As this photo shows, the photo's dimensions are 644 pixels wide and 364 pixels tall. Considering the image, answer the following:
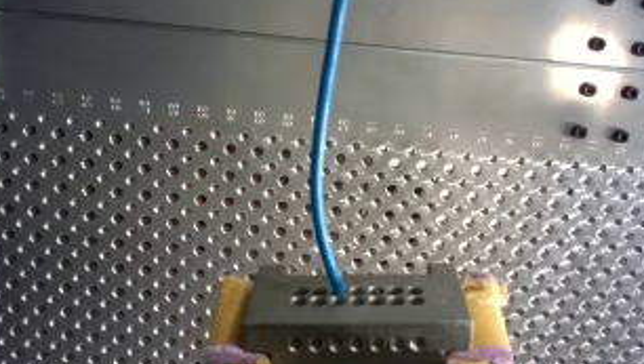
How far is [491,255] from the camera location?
1.585 feet

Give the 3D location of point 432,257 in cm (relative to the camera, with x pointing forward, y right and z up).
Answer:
(48.5, 8.6, -5.9)

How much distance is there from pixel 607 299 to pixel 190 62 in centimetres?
36.6

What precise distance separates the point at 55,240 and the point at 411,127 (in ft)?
0.92

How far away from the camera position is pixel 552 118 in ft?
1.49

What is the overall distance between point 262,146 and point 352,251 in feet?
0.35

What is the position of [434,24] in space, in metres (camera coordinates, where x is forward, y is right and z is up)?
(0.440, 0.078, 0.109)

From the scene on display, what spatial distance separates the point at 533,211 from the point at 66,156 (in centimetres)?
34.7

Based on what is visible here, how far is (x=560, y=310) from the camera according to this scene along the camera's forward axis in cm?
49.4

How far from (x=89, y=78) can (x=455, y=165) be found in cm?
26.8

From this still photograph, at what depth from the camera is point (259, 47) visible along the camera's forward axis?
0.45 meters

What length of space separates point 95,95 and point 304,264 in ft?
0.64

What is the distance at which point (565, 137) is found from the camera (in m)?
0.46

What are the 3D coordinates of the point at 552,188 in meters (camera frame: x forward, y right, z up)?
(0.469, 0.173, -0.005)

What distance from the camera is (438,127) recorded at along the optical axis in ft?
1.50

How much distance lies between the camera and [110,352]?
50.9 cm

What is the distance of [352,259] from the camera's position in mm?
487

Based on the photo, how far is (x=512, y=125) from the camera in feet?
1.50
